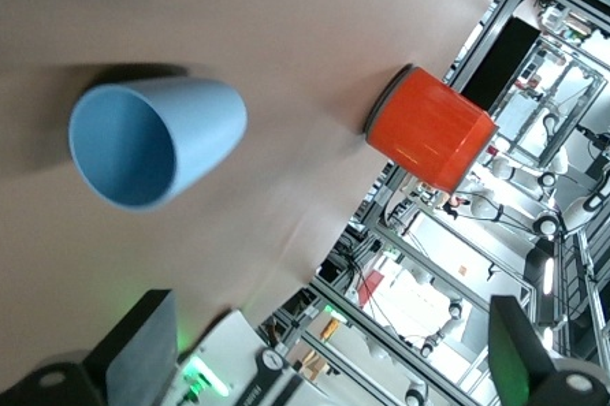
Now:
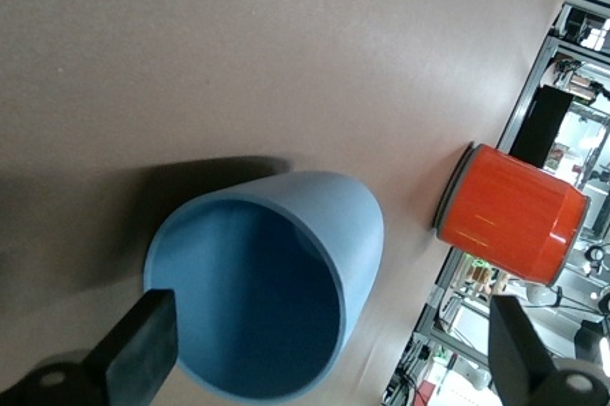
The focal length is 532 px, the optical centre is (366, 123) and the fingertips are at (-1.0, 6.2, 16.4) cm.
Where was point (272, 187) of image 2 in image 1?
[150, 86]
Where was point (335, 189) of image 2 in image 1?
[202, 92]
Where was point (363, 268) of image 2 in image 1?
[203, 147]
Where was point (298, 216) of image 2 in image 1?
[157, 108]
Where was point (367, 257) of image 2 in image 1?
[211, 141]
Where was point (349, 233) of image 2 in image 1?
[198, 123]
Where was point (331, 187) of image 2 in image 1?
[198, 90]
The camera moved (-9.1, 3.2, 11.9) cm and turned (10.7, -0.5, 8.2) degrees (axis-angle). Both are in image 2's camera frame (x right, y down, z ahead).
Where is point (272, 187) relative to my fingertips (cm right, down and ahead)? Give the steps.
Same point in image 1: (150, 86)
Lens distortion: small
Corrected for the turn = (150, 86) rotated by (-10.7, 0.5, -8.2) degrees = (157, 217)
Shift in x = 157 − 272 = -115 px
Pixels from centre = 157 − 366 = -209 px
Depth = (focal length × move right − pixels from centre × move ahead) / shift = (532 × (-9.1) − (-209) × 11.9) / (-115) = (-4841.2 − (-2487.1)) / (-115) = -2354.1 / (-115) = 20.5 cm
Right of the camera = (x − centre x) × depth / focal length = (272 − 366) × 20.5 / 532 = -3.6 cm
Down from the camera = (y − centre y) × depth / focal length = (187 − 123) × 20.5 / 532 = 2.5 cm
Offset = (right, down, depth) − fingertips = (-3.6, 2.5, 20.5) − (-1.0, 6.2, 16.4) = (-2.6, -3.7, 4.1) cm
Is that point where the fingertips would close? no
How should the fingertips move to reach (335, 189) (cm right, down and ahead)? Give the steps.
Same point in image 1: (202, 92)
Lens distortion: small
Corrected for the turn = (202, 92) rotated by (-10.7, 0.5, -8.2) degrees = (210, 215)
Shift in x = 210 − 335 = -125 px
Pixels from centre = 210 − 366 = -156 px
Depth = (focal length × move right − pixels from centre × move ahead) / shift = (532 × (-9.1) − (-156) × 11.9) / (-125) = (-4841.2 − (-1856.4)) / (-125) = -2984.8 / (-125) = 23.9 cm
Right of the camera = (x − centre x) × depth / focal length = (335 − 366) × 23.9 / 532 = -1.4 cm
Down from the camera = (y − centre y) × depth / focal length = (189 − 123) × 23.9 / 532 = 3.0 cm
Offset = (right, down, depth) − fingertips = (-1.4, 3.0, 23.9) − (-1.0, 6.2, 16.4) = (-0.4, -3.2, 7.5) cm
Is that point where the fingertips would close? no
